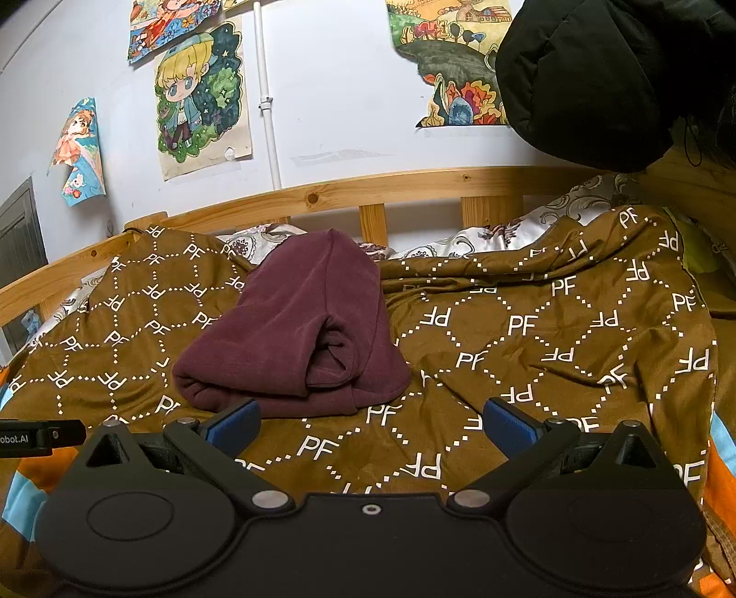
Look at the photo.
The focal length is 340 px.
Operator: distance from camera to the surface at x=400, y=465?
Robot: 25.1 centimetres
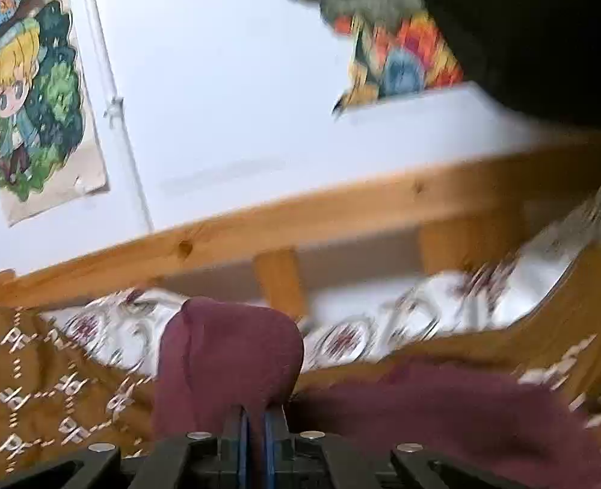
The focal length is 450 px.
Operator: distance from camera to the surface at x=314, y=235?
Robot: 52.4 centimetres
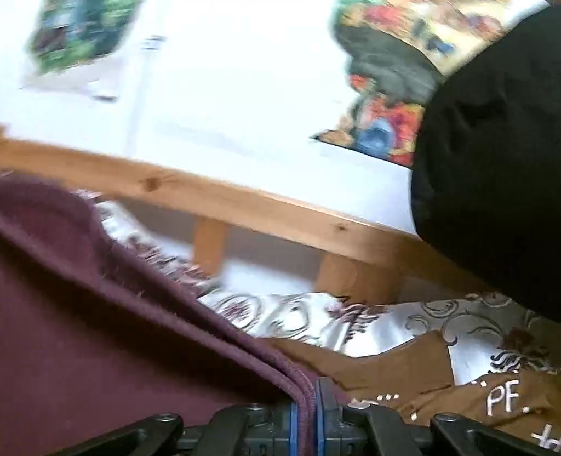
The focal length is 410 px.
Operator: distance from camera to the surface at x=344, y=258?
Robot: 58.9 centimetres
